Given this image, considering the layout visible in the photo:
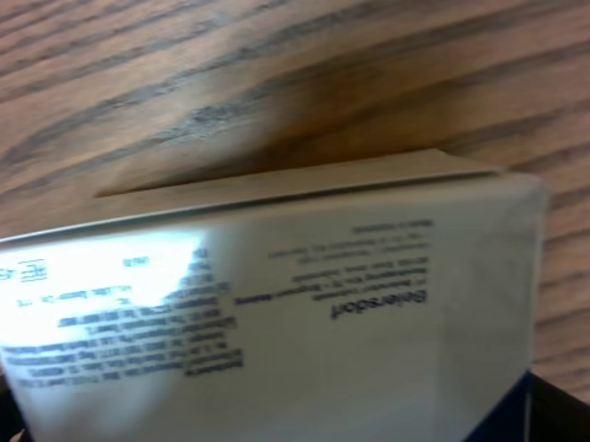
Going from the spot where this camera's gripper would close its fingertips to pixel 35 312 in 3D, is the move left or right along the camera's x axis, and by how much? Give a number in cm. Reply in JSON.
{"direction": "left", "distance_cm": 3.0}

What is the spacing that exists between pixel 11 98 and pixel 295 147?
0.209 feet

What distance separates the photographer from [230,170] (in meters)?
0.089

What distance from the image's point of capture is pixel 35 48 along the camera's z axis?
0.262 ft

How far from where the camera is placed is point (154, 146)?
0.284ft

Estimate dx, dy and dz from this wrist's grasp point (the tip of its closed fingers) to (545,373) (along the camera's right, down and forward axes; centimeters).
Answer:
(7.1, 0.5, 1.1)

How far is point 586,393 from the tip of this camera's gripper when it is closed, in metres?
0.084

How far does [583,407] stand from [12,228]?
119 mm

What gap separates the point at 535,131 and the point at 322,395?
70 millimetres

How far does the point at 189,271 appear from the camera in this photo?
0.180 feet

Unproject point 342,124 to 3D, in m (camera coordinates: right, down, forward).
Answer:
(0.010, -0.021, 0.086)

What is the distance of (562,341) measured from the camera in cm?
10.3

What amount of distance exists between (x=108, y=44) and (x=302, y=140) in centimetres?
4.6

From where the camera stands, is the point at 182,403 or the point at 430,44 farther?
the point at 430,44

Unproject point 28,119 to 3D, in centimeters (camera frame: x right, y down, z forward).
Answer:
(-5.9, -2.3, 8.4)

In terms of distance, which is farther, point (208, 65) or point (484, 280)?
point (208, 65)

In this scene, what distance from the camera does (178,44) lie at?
81mm

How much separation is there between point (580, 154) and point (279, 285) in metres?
0.075

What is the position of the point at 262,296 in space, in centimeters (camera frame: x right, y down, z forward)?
(-0.5, 1.1, 5.7)

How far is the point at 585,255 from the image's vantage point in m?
0.097

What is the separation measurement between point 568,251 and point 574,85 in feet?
0.121

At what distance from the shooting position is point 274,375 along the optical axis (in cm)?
6.1

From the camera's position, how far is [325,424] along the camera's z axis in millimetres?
65
